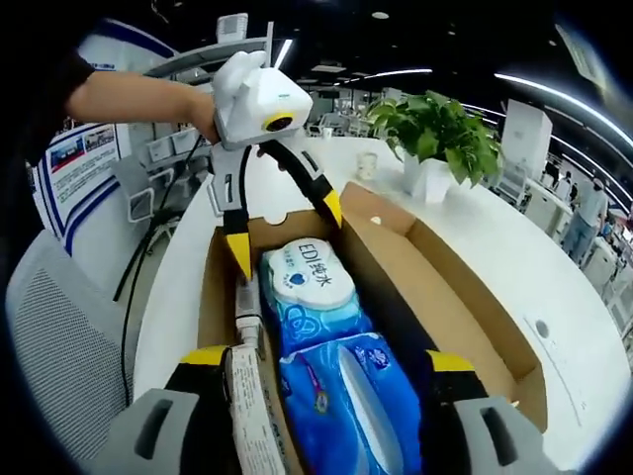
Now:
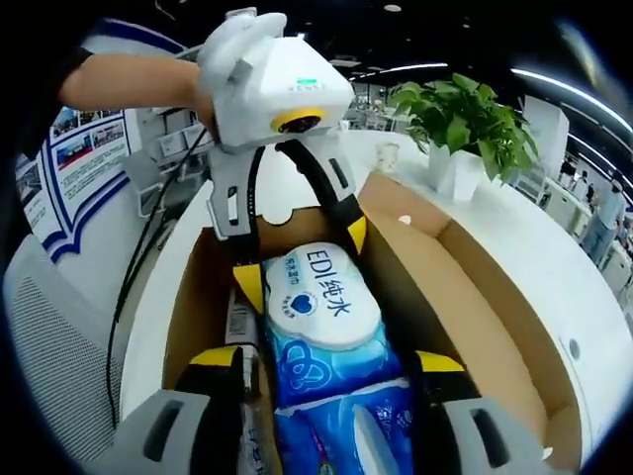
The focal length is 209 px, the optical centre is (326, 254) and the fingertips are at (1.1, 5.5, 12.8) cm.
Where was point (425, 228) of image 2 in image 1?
[395, 227]
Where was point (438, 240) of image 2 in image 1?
[407, 238]
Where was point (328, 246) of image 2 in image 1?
[315, 241]
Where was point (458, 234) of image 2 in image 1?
[423, 231]
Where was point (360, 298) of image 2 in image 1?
[339, 274]
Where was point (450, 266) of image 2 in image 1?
[414, 257]
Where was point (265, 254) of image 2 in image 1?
[267, 247]
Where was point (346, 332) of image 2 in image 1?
[330, 296]
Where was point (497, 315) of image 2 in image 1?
[456, 294]
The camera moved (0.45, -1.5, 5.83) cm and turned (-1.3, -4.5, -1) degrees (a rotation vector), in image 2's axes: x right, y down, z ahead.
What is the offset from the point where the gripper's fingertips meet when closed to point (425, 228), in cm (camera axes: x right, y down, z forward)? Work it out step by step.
Match in image 1: (395, 227)
Lens distortion: too large to triangulate
Estimated depth: about 26.3 cm
Right of the camera: about 13.6 cm
Down from the camera: about -3.6 cm
From the fingertips = (right, down, depth) - fingertips = (13.6, -3.6, 26.3) - (1.1, 5.5, 12.8) = (12.5, -9.1, 13.5) cm
Between the fingers? no
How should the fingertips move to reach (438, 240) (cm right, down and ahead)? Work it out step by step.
Match in image 1: (407, 238)
Lens distortion: too large to triangulate
Estimated depth: about 26.3 cm
Right of the camera: about 15.7 cm
Down from the camera: about -1.9 cm
From the fingertips = (right, down, depth) - fingertips = (15.7, -1.9, 26.3) - (1.1, 5.5, 12.8) = (14.6, -7.4, 13.5) cm
Between the fingers? no
